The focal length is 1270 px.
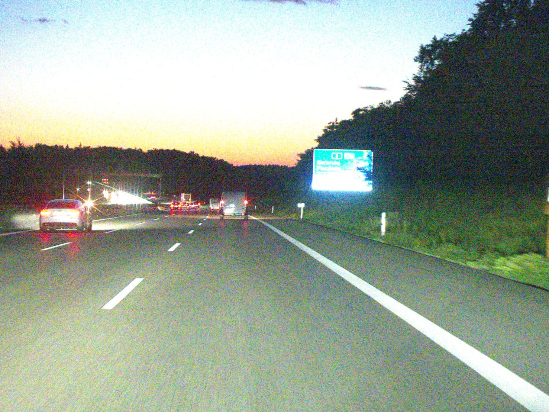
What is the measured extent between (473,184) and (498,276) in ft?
114

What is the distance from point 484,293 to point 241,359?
29.0 ft

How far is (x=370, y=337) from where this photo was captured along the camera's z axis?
13.6 meters

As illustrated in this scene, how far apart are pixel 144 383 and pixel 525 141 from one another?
42841 millimetres

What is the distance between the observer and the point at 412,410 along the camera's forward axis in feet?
29.5

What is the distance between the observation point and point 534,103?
48811 mm

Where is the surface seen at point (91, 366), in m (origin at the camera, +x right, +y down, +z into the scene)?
(-1.60, 1.39, 11.12)

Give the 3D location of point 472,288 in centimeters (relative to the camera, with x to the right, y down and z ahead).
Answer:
(322, 133, 2073)

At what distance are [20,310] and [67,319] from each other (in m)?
1.41

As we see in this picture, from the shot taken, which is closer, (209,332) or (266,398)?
(266,398)

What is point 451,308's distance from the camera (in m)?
17.3

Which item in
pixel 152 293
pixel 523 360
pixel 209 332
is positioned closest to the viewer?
pixel 523 360

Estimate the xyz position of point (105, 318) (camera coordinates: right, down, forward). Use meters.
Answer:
(-2.03, 1.34, 15.29)

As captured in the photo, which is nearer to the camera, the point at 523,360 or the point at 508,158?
the point at 523,360

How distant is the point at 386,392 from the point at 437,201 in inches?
2315

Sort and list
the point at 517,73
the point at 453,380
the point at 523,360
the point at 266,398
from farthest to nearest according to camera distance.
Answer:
the point at 517,73 → the point at 523,360 → the point at 453,380 → the point at 266,398

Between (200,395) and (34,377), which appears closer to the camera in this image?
(200,395)

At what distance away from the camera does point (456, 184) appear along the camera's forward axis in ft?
193

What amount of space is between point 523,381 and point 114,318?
20.6 ft

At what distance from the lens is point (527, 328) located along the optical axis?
578 inches

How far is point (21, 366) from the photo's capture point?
11.0 meters

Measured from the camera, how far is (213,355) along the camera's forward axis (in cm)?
1199

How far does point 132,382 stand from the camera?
398 inches
